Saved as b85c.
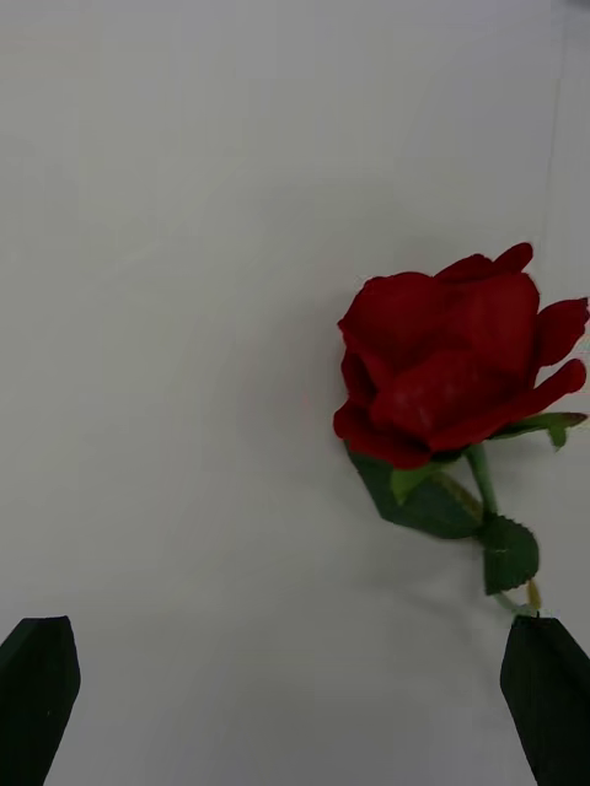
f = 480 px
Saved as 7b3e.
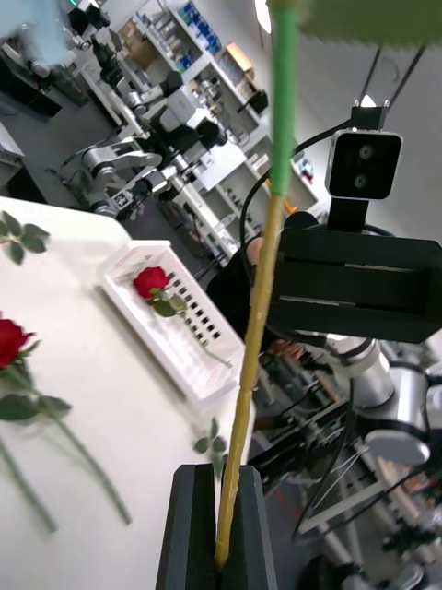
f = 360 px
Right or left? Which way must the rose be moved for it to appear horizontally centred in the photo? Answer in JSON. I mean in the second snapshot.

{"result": "right"}

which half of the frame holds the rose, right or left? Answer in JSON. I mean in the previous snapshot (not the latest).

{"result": "right"}

